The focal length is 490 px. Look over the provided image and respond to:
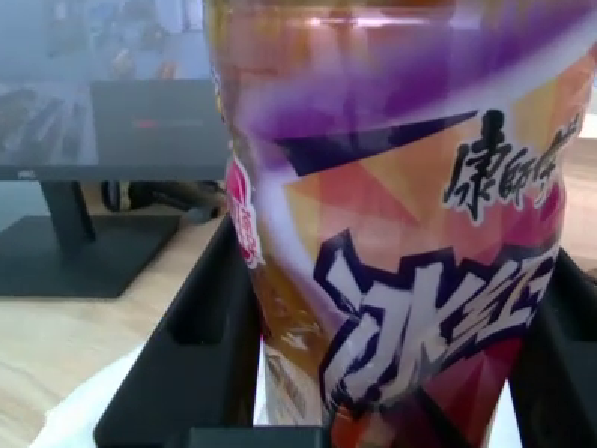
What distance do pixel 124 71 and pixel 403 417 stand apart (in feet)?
1.60

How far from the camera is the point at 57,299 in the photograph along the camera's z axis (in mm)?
510

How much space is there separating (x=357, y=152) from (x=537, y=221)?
30mm

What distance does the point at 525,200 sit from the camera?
0.07m

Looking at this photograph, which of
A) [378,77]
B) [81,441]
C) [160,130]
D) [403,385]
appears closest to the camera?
[378,77]

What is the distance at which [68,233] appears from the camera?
23.20 inches

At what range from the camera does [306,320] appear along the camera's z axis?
0.261ft

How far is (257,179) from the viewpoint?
0.07 metres

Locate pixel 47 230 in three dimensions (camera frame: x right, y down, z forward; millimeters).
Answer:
(-309, 8, 635)

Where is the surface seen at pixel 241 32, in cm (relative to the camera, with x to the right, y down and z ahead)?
(-0.7, -2.4, 6.2)

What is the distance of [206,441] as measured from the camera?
63 mm

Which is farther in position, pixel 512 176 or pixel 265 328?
pixel 265 328

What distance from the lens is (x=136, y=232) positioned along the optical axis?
0.61 metres

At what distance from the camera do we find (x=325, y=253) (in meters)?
0.07

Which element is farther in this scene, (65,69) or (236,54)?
(65,69)

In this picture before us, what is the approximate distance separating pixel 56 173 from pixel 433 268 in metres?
0.53

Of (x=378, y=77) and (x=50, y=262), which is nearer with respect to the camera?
(x=378, y=77)

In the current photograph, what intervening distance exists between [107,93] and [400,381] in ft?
1.63

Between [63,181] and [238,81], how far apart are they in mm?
517

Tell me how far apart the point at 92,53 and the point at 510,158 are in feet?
1.70

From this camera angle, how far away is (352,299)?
0.07 metres

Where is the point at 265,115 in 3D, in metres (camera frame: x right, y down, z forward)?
(-0.004, -0.014, 0.064)

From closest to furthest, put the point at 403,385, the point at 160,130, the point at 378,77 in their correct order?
1. the point at 378,77
2. the point at 403,385
3. the point at 160,130
